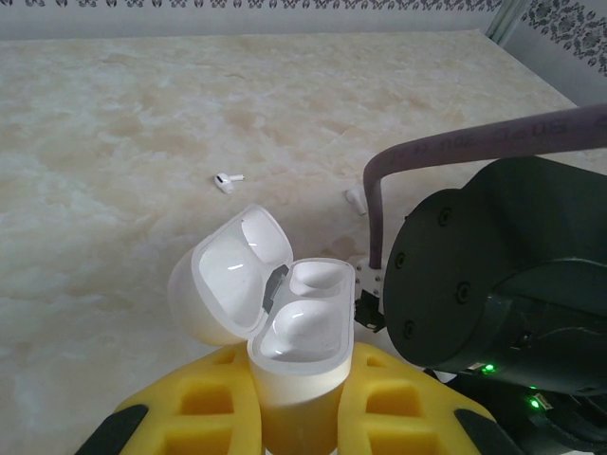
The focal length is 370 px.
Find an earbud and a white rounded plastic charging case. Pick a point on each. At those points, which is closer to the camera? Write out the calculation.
Earbud: at (222, 180), depth ≈ 38.2 cm
White rounded plastic charging case: at (239, 288), depth ≈ 8.2 cm
Comparison: 8.2 < 38.2
Closer to the camera: white rounded plastic charging case
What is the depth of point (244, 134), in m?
0.449
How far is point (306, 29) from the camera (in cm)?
64.8
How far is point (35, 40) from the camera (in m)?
0.487
